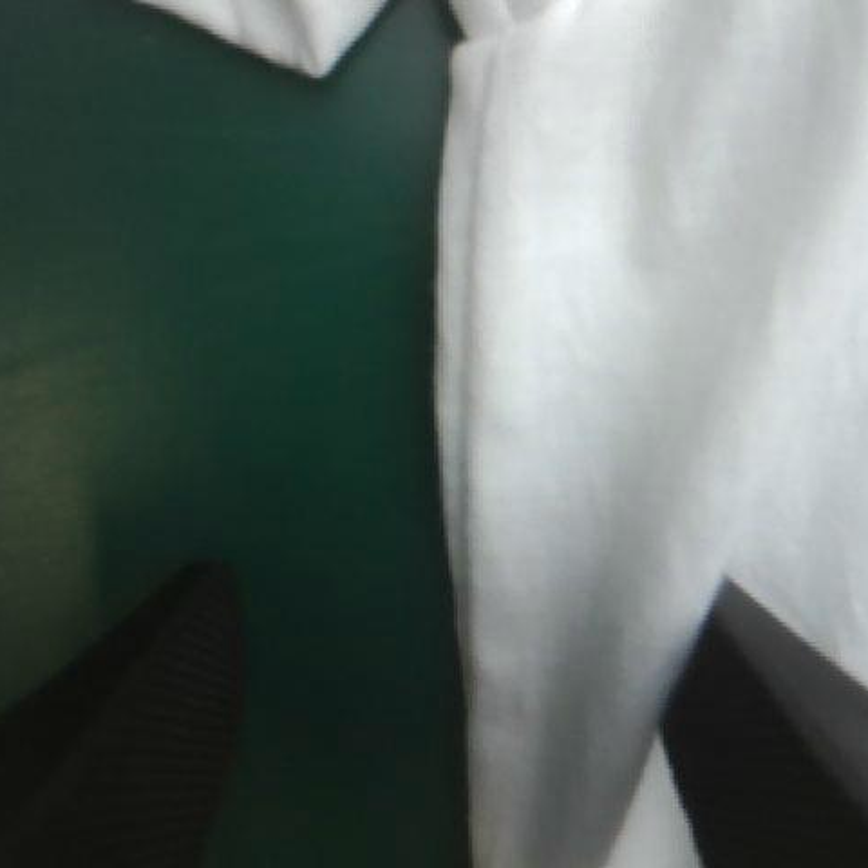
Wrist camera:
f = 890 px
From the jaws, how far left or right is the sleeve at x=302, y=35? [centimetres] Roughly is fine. Probably 2 cm left.
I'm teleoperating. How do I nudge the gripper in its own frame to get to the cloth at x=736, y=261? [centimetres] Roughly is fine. Move 4 cm right, 5 cm up and 1 cm forward.
